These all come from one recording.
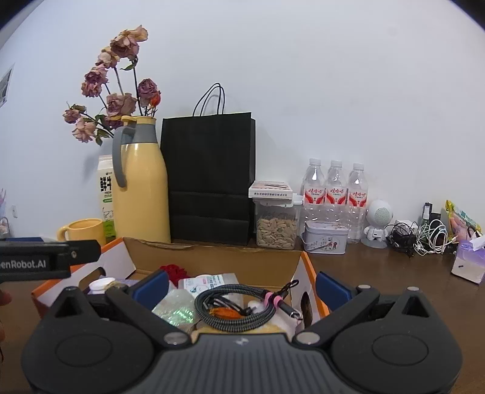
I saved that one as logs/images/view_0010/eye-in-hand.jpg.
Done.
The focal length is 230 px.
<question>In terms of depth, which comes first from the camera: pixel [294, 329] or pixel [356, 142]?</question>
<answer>pixel [294, 329]</answer>
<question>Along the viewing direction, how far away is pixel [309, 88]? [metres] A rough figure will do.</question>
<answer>about 0.55 m</answer>
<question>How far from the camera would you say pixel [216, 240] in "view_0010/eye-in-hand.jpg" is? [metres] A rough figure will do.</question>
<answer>about 0.58 m</answer>
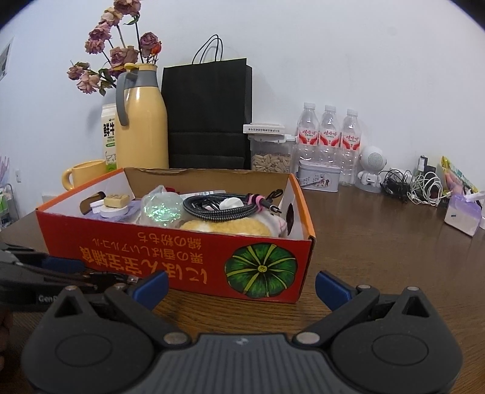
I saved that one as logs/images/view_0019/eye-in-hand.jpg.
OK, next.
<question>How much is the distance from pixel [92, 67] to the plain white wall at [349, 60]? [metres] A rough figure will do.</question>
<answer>about 0.95 m</answer>
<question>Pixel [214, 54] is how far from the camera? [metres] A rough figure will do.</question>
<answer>about 0.56 m</answer>
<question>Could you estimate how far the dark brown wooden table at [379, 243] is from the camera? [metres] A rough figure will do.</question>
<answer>about 0.30 m</answer>
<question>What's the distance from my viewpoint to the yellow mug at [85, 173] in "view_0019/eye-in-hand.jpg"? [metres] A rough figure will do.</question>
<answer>about 0.42 m</answer>
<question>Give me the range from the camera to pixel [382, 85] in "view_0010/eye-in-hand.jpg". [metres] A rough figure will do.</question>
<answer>about 0.50 m</answer>
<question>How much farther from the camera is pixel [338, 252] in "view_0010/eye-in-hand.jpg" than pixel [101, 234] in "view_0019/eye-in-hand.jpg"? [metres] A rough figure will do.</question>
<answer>0.33 m</answer>
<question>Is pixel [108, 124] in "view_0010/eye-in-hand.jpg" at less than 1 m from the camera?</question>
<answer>yes</answer>
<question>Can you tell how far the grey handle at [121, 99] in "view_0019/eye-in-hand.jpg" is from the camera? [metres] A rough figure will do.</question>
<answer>about 0.38 m</answer>
